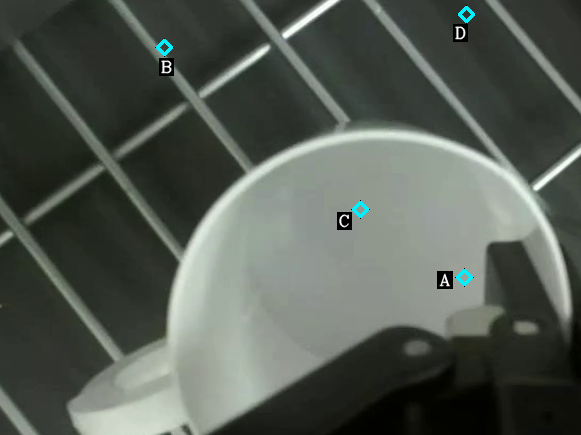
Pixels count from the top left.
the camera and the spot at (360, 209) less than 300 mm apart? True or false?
true
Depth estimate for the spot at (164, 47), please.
243 mm
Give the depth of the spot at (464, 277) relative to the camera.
187 mm
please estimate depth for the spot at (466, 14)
243 mm
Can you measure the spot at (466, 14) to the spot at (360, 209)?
93 mm
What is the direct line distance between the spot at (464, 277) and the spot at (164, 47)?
118 mm
